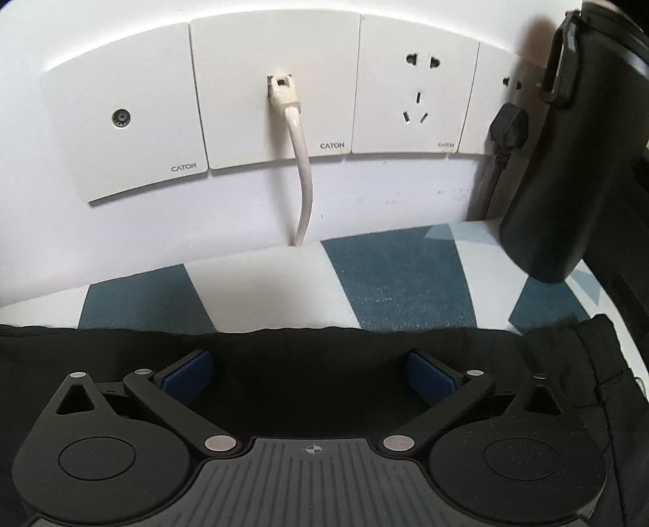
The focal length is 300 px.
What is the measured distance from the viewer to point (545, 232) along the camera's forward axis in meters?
0.18

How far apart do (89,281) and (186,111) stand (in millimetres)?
150

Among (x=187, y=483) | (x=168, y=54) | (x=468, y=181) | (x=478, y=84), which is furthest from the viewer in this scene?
(x=468, y=181)

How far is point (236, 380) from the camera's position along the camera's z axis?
0.13m

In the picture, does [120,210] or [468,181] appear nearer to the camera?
[120,210]

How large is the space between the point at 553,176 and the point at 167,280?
280 millimetres

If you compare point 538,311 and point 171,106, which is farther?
point 538,311

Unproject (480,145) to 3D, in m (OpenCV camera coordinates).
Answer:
(0.132, -0.108, 0.193)

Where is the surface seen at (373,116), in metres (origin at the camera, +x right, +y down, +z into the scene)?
(0.039, -0.102, 0.163)

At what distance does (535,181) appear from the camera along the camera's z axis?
0.17 m

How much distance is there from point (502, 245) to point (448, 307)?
0.10 meters

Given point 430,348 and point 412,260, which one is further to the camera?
point 412,260

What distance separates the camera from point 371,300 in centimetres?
18.6

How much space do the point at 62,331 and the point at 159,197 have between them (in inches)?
4.24

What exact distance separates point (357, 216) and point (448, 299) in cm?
8.9

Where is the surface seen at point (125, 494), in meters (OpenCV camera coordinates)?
(-0.032, 0.037, 0.037)

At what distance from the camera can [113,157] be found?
0.453 ft

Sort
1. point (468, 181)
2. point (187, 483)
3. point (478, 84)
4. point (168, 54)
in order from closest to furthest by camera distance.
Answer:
point (187, 483) → point (168, 54) → point (478, 84) → point (468, 181)

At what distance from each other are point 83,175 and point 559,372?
1.015 ft

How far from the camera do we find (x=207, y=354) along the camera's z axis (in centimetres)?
12.5

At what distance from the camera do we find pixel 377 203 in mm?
217

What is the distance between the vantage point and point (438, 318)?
17.8 centimetres

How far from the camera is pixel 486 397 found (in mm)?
75
